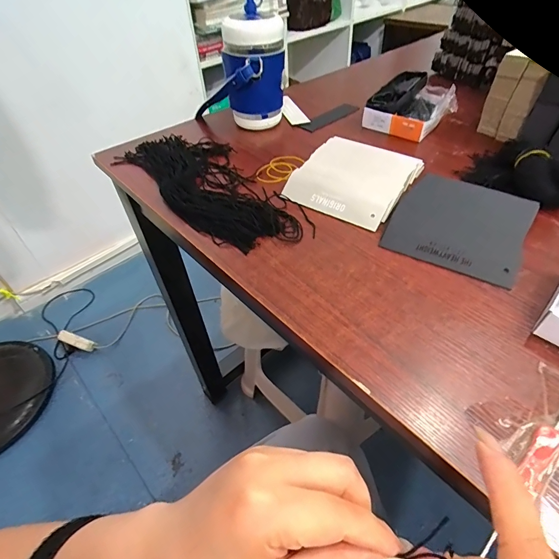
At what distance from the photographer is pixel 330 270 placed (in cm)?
35.4

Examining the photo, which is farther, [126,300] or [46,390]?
[126,300]

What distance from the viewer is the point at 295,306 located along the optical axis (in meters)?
0.322

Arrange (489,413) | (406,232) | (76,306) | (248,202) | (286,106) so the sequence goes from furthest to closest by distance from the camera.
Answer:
(76,306)
(286,106)
(248,202)
(406,232)
(489,413)

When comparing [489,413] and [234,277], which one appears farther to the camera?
[234,277]

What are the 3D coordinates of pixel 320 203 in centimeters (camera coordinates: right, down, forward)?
(4.8, -8.9, 42.3)

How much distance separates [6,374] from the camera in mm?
1059

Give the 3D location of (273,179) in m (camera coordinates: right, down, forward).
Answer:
(-0.008, -0.133, 0.480)

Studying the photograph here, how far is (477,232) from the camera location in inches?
14.25

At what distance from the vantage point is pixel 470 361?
0.279 meters

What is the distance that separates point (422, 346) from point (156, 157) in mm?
440

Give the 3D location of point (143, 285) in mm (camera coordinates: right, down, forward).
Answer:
(-532, 22, 1411)

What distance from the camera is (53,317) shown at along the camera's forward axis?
4.140 ft

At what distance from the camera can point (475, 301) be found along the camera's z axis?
0.322 meters

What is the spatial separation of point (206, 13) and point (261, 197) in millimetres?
1263

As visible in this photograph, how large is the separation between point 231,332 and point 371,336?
470 mm

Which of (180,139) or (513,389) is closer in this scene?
(513,389)

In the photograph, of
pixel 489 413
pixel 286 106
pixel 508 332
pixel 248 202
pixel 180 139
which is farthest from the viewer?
pixel 286 106

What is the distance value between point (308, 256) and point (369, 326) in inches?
3.96

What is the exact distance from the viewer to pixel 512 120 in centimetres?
51.4

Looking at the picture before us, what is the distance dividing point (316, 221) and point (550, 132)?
364 millimetres

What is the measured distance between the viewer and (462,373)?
0.892ft

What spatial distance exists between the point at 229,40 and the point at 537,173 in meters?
0.444
